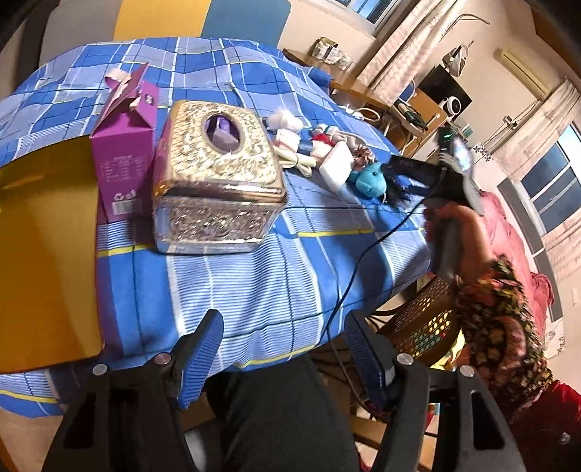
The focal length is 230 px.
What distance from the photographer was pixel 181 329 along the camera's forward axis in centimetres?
18.1

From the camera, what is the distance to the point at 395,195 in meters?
0.47

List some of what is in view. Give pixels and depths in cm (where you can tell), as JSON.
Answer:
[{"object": "purple carton", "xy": [124, 158], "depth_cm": 15.7}, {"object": "ornate gold tissue box", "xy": [218, 177], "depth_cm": 17.5}, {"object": "open gold tray", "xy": [34, 252]}]

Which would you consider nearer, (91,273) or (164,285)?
(91,273)

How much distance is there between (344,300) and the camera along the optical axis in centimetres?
30.1

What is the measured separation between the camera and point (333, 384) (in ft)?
1.67

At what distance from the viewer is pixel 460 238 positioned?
0.23 metres

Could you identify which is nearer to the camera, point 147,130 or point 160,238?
point 147,130

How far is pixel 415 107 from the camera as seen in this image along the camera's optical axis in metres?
1.76

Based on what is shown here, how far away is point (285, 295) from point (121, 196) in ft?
0.69

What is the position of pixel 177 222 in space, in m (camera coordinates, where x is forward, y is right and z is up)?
(0.183, -0.098, 0.013)

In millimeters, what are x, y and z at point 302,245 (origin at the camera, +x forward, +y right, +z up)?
(310, 16, -12)

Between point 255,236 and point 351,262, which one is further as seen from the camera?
point 351,262

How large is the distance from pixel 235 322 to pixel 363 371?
162 mm

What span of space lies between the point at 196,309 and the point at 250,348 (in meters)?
0.07

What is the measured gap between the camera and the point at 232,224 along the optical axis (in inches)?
8.22

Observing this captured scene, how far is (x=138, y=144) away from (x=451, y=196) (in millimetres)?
333

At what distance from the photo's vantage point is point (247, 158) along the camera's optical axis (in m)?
0.20
